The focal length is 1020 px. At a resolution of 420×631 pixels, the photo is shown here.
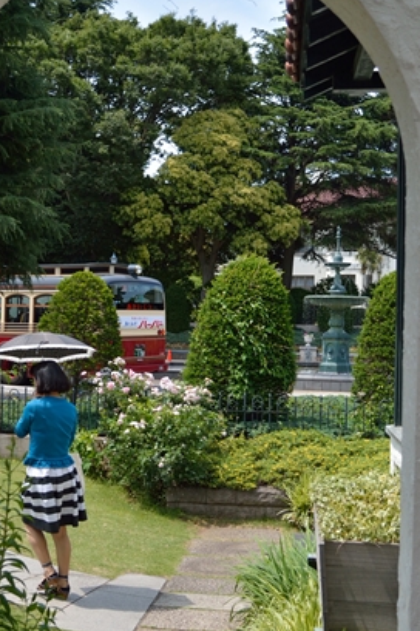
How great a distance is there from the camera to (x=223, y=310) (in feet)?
41.4

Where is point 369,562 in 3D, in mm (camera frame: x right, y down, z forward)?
(756, 1172, 4861)

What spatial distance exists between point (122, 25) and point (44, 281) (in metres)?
13.0

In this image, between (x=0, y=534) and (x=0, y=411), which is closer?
(x=0, y=534)

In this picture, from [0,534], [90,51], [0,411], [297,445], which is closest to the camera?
[0,534]

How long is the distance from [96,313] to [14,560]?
11.6 meters

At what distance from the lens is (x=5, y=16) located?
1662 centimetres

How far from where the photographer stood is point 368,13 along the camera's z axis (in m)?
3.07

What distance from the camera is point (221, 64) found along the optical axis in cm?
3310

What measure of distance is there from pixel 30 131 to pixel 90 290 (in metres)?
3.28

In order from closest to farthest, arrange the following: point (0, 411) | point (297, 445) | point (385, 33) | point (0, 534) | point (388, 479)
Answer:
point (385, 33), point (0, 534), point (388, 479), point (297, 445), point (0, 411)

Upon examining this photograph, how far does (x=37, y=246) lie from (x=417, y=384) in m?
15.3

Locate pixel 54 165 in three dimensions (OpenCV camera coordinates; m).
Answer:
(-2.81, -2.71, 18.24)

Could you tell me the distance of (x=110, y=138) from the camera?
31.5 m

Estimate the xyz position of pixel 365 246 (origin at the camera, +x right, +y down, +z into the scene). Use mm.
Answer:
(5314, -2385, 35168)

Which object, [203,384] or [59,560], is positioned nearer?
[59,560]

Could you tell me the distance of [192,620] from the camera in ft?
21.7

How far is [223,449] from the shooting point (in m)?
11.1

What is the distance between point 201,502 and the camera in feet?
34.4

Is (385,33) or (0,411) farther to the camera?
(0,411)

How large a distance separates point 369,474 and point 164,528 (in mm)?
3809

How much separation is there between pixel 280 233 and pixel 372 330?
19466 millimetres

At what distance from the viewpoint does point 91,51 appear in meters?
32.4
